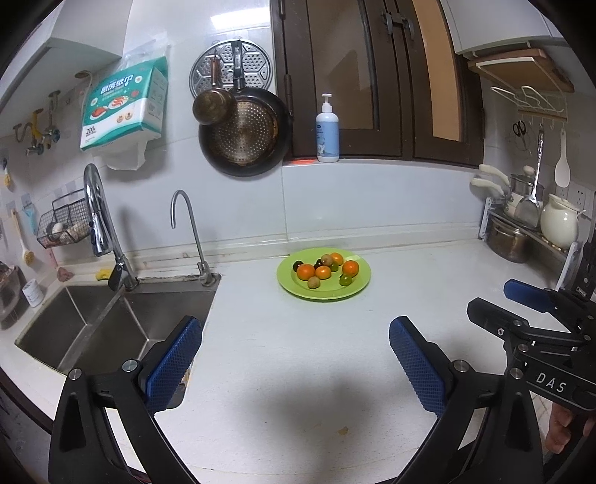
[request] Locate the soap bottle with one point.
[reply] (328,130)
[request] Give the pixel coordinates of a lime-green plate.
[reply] (328,296)
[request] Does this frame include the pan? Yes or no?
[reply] yes
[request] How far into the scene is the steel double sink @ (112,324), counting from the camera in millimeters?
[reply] ~465 millimeters
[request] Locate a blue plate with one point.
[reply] not found
